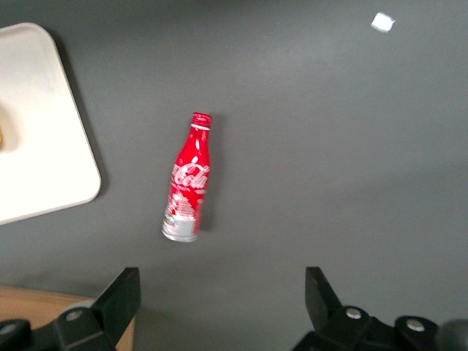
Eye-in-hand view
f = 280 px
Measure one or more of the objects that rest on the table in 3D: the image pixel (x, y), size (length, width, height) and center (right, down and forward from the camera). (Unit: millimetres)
- red coca-cola bottle: [190, 172], [182, 51, 50], [-63, 2, 413] mm

